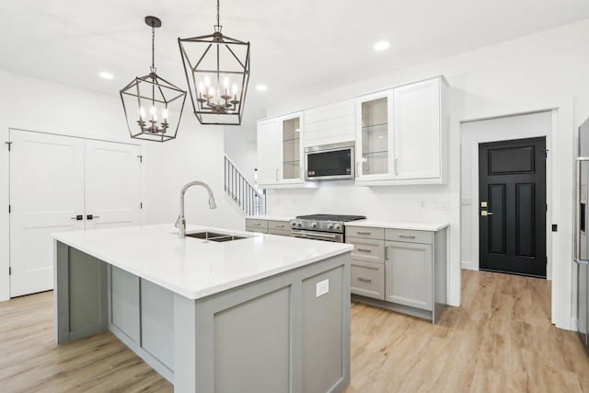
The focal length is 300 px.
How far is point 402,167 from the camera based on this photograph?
10.8 feet

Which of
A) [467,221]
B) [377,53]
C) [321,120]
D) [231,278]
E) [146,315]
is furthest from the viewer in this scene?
[467,221]

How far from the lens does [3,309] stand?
3320mm

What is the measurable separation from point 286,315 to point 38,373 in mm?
2013

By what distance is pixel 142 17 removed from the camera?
2.54 m

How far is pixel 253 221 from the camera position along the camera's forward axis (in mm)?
4562

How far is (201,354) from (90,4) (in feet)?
9.02

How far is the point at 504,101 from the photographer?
9.87 feet

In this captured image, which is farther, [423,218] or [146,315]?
[423,218]

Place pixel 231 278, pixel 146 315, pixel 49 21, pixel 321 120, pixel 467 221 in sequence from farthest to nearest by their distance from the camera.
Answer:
pixel 467 221 > pixel 321 120 > pixel 49 21 > pixel 146 315 > pixel 231 278

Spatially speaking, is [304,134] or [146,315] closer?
[146,315]

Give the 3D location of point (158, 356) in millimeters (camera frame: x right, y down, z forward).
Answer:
(-945, 1115, 2074)

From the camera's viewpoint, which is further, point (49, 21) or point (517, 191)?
point (517, 191)

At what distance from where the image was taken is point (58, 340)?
2.50 meters

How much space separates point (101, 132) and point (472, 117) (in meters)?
4.88

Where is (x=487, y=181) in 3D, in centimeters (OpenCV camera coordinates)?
(305, -23, 472)

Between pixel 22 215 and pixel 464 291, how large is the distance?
5.68m

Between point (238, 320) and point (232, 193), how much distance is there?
624cm

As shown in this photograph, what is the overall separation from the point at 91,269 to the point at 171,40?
7.48ft

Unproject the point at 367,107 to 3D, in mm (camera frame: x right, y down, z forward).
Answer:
(890, -1086, 3623)

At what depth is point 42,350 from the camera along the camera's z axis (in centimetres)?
243

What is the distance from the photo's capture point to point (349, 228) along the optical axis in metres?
3.41

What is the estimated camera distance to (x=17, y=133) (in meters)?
3.69
